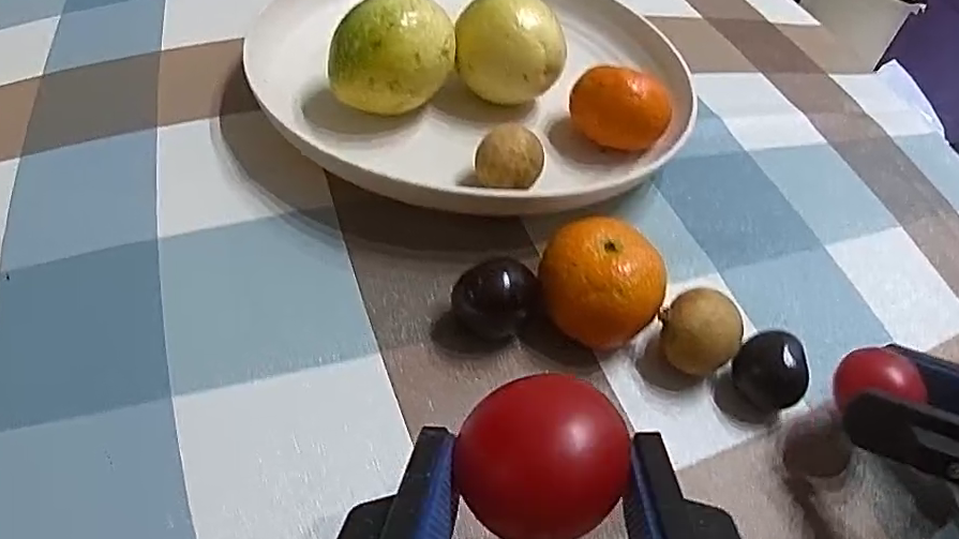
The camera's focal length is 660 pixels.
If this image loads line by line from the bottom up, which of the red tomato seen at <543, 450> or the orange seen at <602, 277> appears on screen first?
the red tomato
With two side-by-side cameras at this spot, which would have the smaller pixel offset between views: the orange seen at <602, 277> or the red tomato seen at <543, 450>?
the orange
